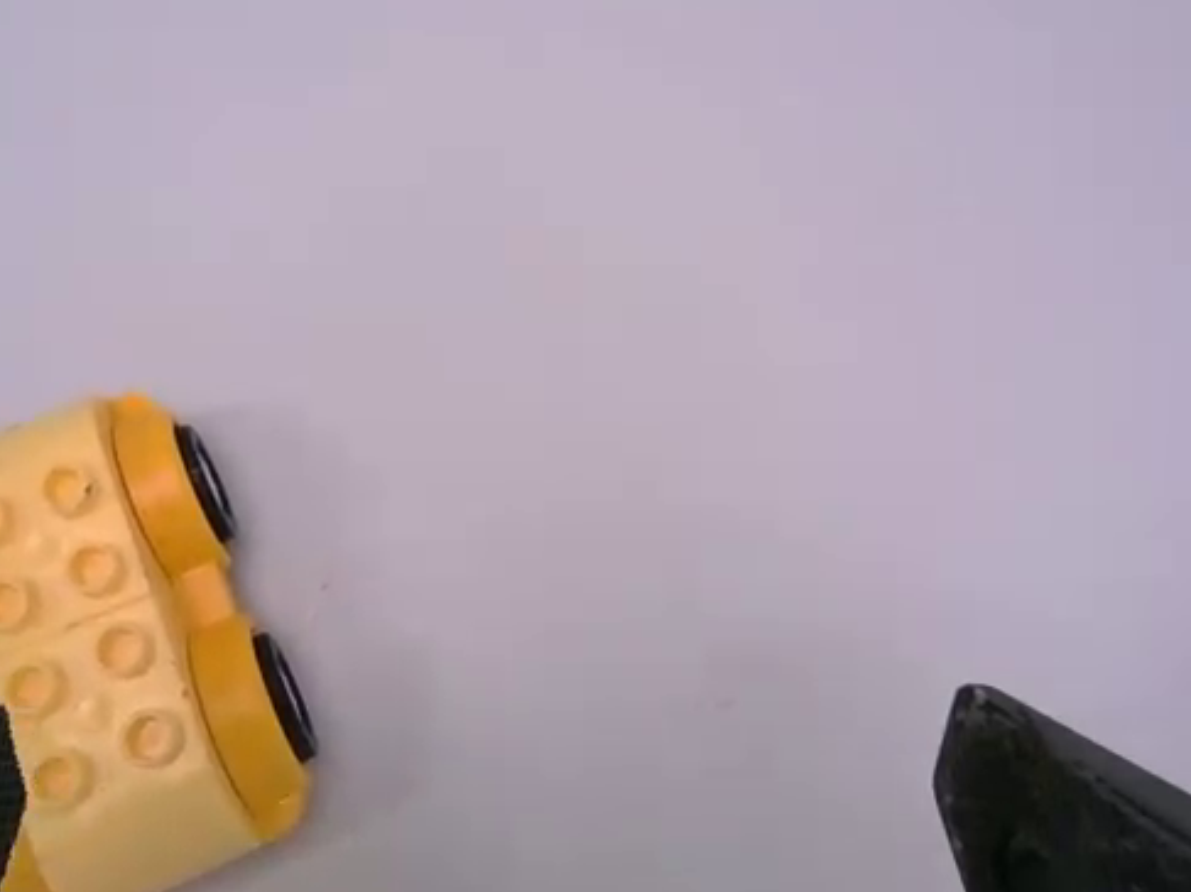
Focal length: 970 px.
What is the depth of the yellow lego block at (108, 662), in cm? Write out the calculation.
Real span ≈ 8.7 cm
Opposite edges: (29, 424), (181, 880)
Span in the image = √((181 - 29)² + (880 - 424)²) = 481 px
Depth = focal length × real span / span in the image = 970 × 8.7 / 481 = 17.5 cm
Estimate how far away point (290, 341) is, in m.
0.23
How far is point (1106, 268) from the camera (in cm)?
25.0
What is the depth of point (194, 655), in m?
0.18
